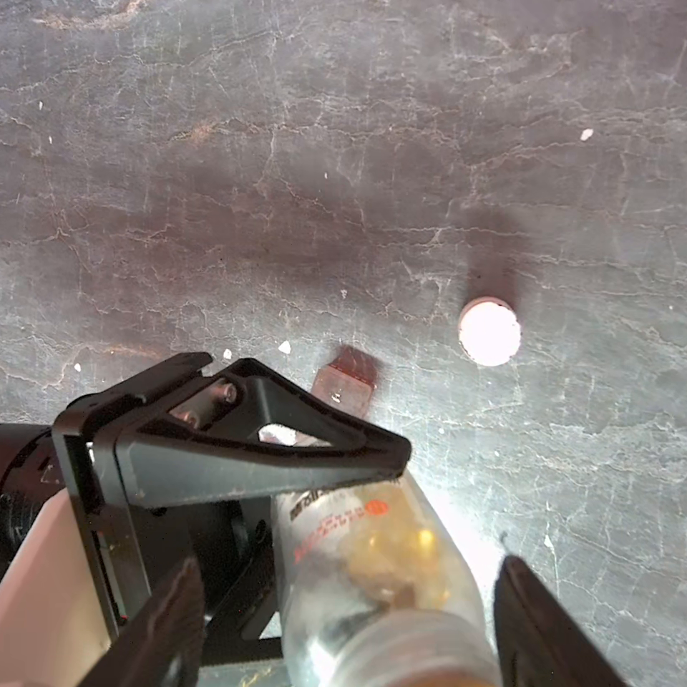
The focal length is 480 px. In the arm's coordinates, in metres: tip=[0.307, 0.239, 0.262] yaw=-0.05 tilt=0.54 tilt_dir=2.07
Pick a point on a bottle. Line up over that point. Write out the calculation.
Bottle: pixel (383, 617)
Going straight down, the gripper lands at: (361, 543)
Error right in the image ~ 0.008 m
Error up in the image ~ -0.008 m
Image right, in the arm's axes = (cos(yaw), sin(yaw)) = (cos(-0.05), sin(-0.05)) = (0.999, -0.050)
Image up, in the arm's axes = (-sin(yaw), cos(yaw)) = (0.050, 0.999)
Move = error right * image right + error up * image up = 0.008 * (0.999, -0.050) + (-0.008) * (0.050, 0.999) = (0.008, -0.008) m
Goal = tip + move = (0.307, 0.239) + (0.008, -0.008) = (0.315, 0.231) m
Distance to move = sqrt(0.008**2 + (-0.008)**2) = 0.011 m
Lined up already (within 0.02 m)? 0.011 < 0.02, so yes
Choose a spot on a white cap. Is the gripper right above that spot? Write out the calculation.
White cap: pixel (488, 324)
Going straight down, the gripper lands at: (361, 543)
Error right in the image ~ 0.029 m
Error up in the image ~ 0.044 m
Image right, in the arm's axes = (cos(yaw), sin(yaw)) = (cos(-0.05), sin(-0.05)) = (0.999, -0.050)
Image up, in the arm's axes = (-sin(yaw), cos(yaw)) = (0.050, 0.999)
Move = error right * image right + error up * image up = 0.029 * (0.999, -0.050) + 0.044 * (0.050, 0.999) = (0.031, 0.043) m
Goal = tip + move = (0.307, 0.239) + (0.031, 0.043) = (0.338, 0.282) m
Distance to move = sqrt(0.031**2 + 0.043**2) = 0.053 m
Lined up (within 0.02 m)? 0.053 >= 0.02, so no
